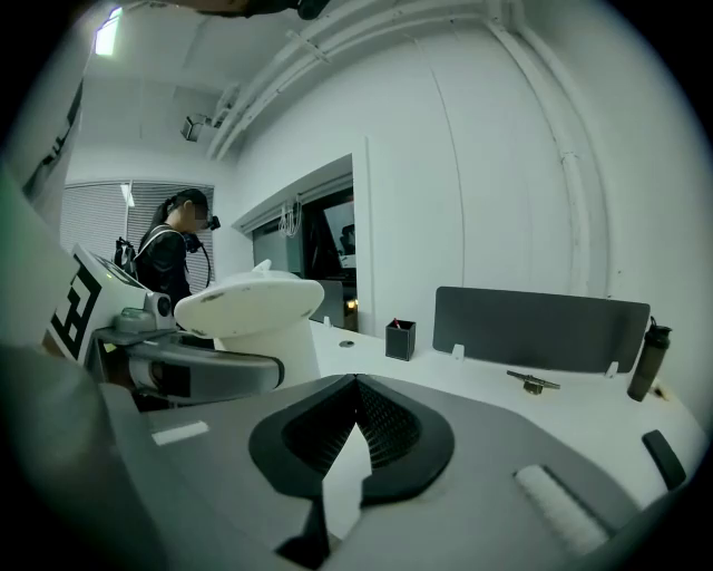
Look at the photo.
estimated 3D distance, the point at (237, 146) to the point at (476, 398) (cm): 345
distance between the point at (369, 200) and the point at (273, 252) (cm): 159
the point at (344, 229)-to-point at (273, 252) depth gap (cm): 52
shallower of the point at (369, 200) and the point at (476, 398): point at (476, 398)
